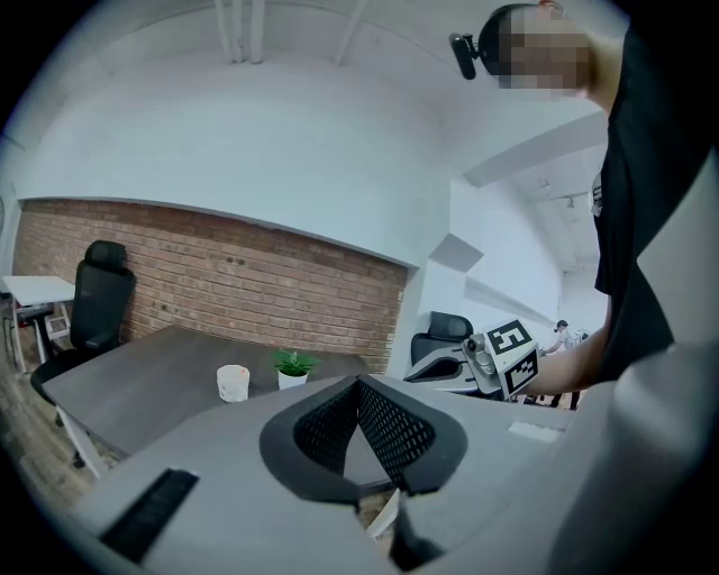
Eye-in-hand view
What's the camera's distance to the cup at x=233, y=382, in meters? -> 0.378 m
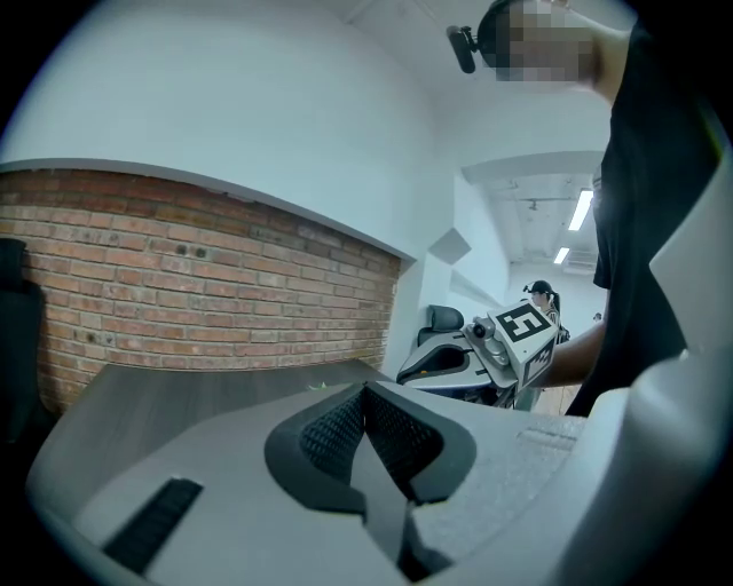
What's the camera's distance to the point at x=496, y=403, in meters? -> 0.166 m
